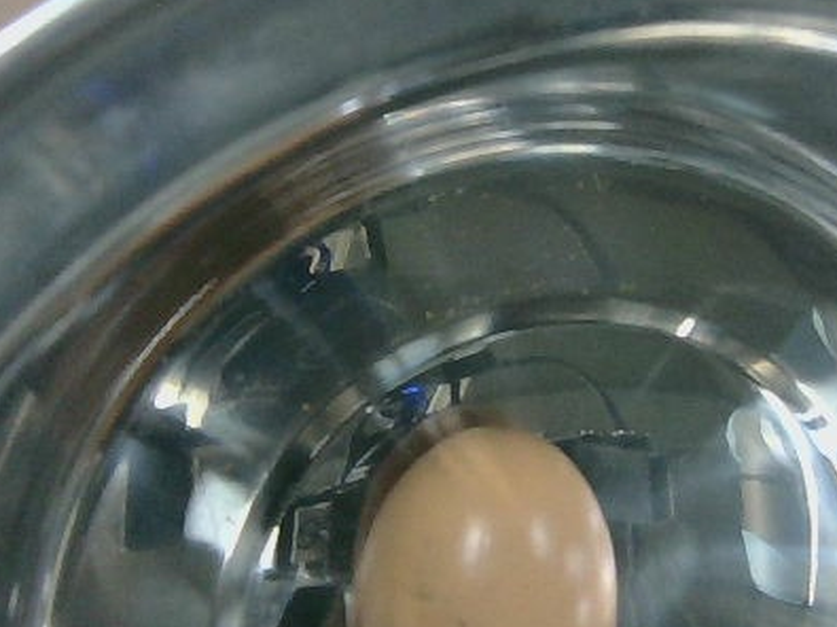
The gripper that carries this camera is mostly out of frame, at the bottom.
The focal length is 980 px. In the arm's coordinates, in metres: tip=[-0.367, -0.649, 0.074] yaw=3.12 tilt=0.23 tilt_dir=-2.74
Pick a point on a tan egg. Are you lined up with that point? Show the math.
Tan egg: pixel (484, 572)
Where the gripper would land: (581, 577)
Error right in the image ≈ -0.017 m
Error up in the image ≈ 0.002 m
Image right, in the arm's axes = (cos(yaw), sin(yaw)) = (cos(3.12), sin(3.12)) = (-1.000, 0.022)
Image up, in the arm's axes = (-sin(yaw), cos(yaw)) = (-0.022, -1.000)
Move = error right · image right + error up · image up = -0.017 · (-1.000, 0.022) + 0.002 · (-0.022, -1.000) = (0.017, -0.002) m
New position = tip + move = (-0.367, -0.649) + (0.017, -0.002) = (-0.350, -0.651) m
Distance to move = √(0.017² + (-0.002)²) = 0.017 m
Lined up (within 0.02 m)? 0.017 < 0.02, so yes
